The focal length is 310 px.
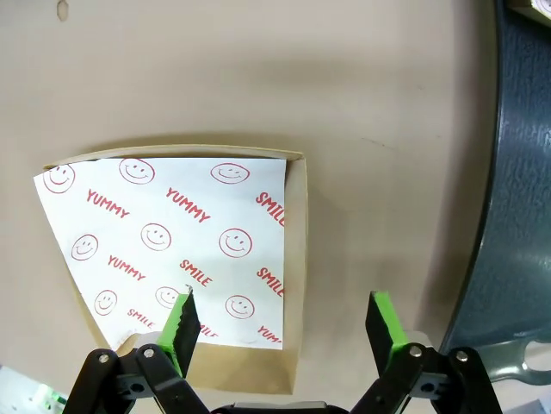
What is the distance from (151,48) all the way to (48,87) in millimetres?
75

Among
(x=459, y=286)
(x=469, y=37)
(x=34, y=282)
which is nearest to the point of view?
(x=469, y=37)

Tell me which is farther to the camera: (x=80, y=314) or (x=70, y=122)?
(x=80, y=314)

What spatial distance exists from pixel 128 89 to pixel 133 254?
9.2 cm

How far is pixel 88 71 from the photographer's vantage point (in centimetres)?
13.7

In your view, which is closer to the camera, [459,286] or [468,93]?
[468,93]

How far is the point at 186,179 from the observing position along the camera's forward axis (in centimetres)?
14.5

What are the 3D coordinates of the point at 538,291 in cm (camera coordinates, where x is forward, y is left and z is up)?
(16.3, -18.8, -5.5)

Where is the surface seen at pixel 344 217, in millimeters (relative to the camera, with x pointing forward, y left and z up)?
(158, -35, -2)

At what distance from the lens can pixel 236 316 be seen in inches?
7.35

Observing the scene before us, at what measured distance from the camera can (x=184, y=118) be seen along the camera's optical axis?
5.72 inches

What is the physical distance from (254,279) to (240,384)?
0.239 ft

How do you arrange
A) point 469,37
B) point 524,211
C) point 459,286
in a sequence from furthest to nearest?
point 459,286 > point 524,211 > point 469,37

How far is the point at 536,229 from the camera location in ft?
0.478

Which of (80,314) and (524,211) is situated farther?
(80,314)

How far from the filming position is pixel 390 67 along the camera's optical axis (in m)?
0.130

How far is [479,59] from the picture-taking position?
0.122 meters

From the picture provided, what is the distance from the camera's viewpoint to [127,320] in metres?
0.188

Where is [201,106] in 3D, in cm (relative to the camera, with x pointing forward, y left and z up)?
(14.3, 3.6, 5.2)

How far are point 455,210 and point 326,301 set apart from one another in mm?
91

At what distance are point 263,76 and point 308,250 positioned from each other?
0.301 feet

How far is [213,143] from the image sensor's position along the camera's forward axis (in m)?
0.149

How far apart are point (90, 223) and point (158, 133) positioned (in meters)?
0.059
